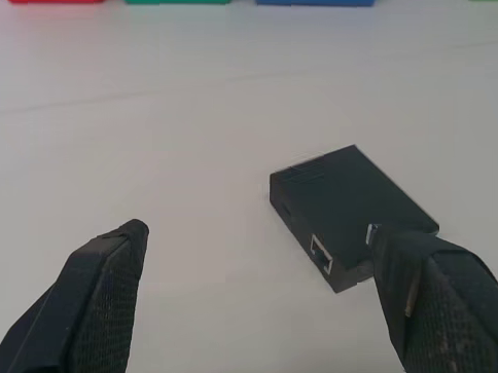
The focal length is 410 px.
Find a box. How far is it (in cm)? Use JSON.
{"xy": [348, 215], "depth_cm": 16.5}
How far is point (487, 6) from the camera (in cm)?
33.7
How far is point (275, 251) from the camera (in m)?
0.180
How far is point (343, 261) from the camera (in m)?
0.148
